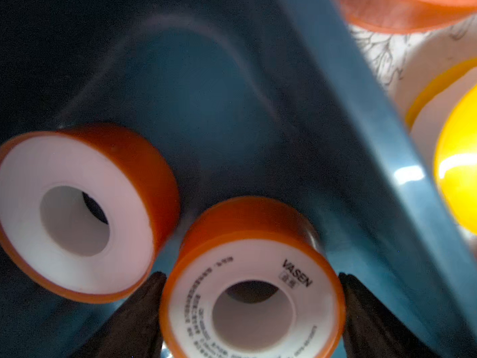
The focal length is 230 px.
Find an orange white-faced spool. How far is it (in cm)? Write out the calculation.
Position in the image: (249, 264)
Endpoints: (167, 280), (339, 280)
Apparent size = 339 − 167 = 172 px
Actual size ≈ 5.9 cm
Distance from the camera = focal length × actual size / apparent size = 230 × 5.9 / 172 = 7.9 cm
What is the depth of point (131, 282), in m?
0.098
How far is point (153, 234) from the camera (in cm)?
9.1
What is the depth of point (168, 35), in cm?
9.1
